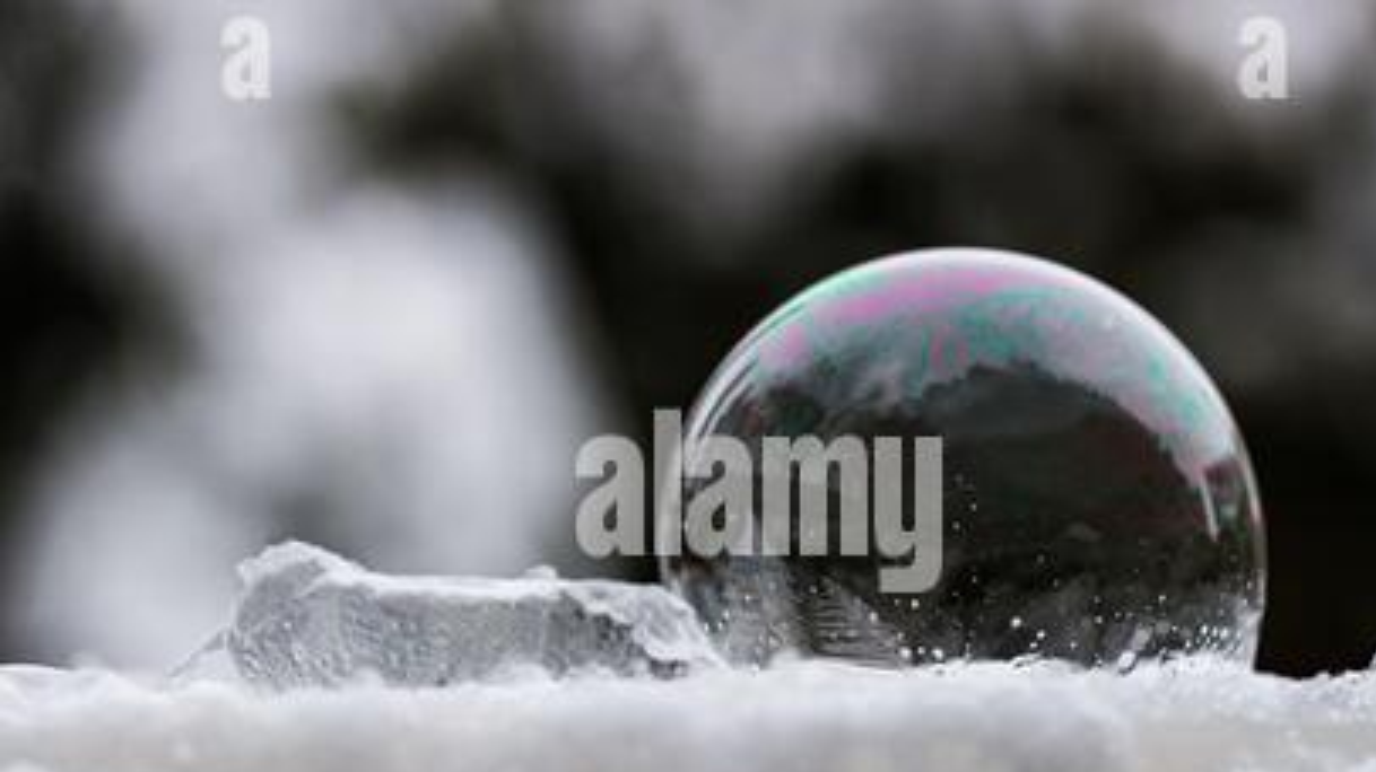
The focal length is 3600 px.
length of the ice chunk seen at (438,624) (millimeters):
51
